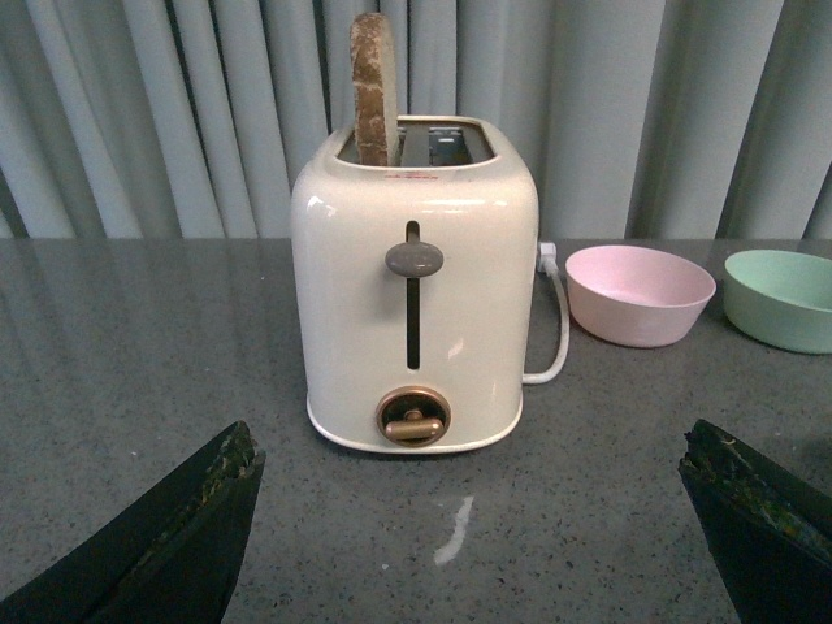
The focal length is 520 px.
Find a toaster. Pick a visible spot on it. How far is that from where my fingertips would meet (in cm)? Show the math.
Where the fingertips would meet: pixel (461, 428), depth ≈ 10.2 cm
Toaster: pixel (414, 252), depth ≈ 21.1 cm
Ahead = object depth - fingertip depth = 21.1 - 10.2 = 10.9 cm
Right of the fingertips ≈ -1.0 cm
Down from the fingertips ≈ -4.8 cm
Distance = √(ahead² + right² + down²) = √(10.9² + (-1.0)² + (-4.8)²) = 12.0 cm
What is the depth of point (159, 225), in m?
0.626
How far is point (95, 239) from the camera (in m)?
0.607
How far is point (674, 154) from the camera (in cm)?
58.9
